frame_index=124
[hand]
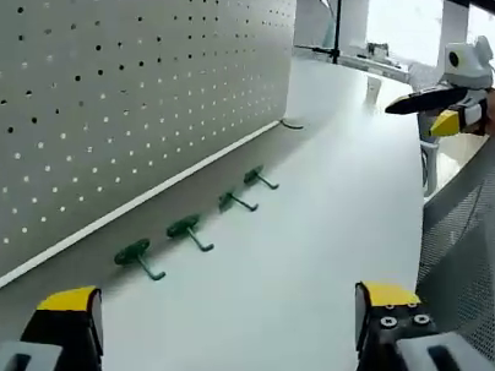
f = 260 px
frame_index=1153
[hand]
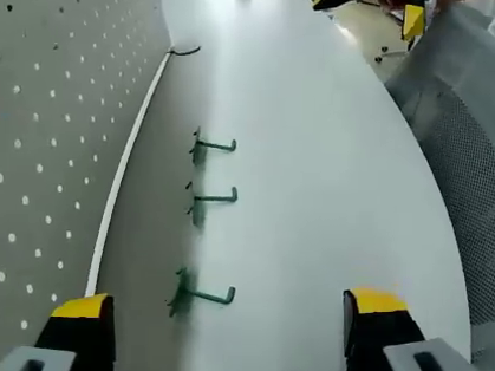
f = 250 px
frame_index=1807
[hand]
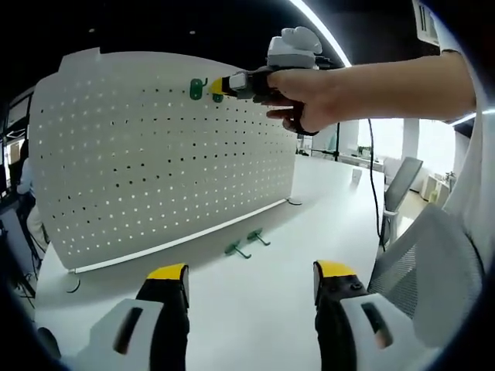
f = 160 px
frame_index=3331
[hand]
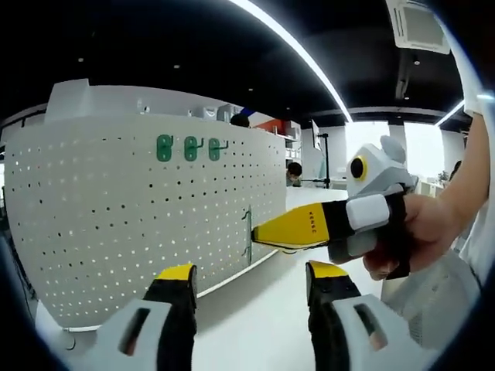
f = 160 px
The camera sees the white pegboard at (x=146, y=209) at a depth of 22.1 cm.
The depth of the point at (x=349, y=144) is 478.0 cm.
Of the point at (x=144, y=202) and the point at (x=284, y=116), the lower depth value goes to the point at (x=144, y=202).
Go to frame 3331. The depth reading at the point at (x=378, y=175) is 12.0 cm.
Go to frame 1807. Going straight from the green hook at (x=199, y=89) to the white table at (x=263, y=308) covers 39.1 cm.
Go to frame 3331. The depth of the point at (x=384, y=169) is 11.4 cm.
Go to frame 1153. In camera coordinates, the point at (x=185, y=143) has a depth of 26.7 cm.
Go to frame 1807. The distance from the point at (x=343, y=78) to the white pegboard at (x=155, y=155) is 29.3 cm.
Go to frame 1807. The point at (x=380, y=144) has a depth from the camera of 378.1 cm.
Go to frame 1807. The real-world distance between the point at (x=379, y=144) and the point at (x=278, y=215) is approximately 540.9 cm.
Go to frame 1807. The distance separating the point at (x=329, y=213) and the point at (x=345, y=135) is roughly 510.3 cm.
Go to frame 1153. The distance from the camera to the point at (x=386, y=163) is 24.5 cm.
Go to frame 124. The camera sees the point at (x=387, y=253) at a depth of 28.3 cm.
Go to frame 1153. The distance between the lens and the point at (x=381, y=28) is 230.2 cm.
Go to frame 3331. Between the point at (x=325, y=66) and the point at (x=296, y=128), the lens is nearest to the point at (x=325, y=66).
